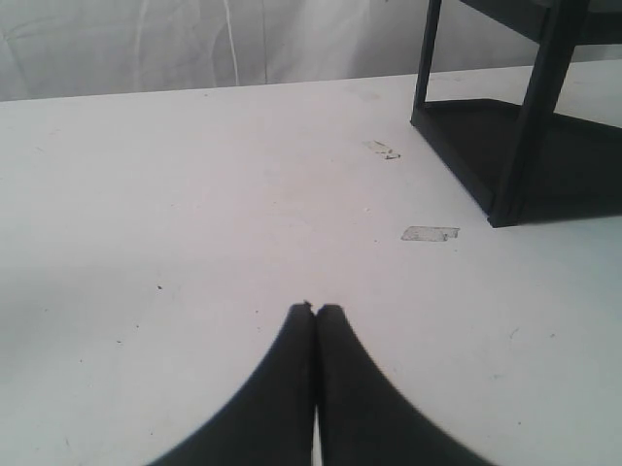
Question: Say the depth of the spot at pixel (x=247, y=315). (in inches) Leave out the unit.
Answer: 14.5

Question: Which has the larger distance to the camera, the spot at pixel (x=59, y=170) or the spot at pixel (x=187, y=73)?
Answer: spot at pixel (x=187, y=73)

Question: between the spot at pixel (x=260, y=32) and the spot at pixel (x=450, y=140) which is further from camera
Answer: spot at pixel (x=260, y=32)

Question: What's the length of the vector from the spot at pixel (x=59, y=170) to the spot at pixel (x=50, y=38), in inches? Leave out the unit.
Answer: 12.6

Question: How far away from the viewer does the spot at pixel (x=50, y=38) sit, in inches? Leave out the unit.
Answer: 29.7

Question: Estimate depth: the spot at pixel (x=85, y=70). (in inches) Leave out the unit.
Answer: 31.2

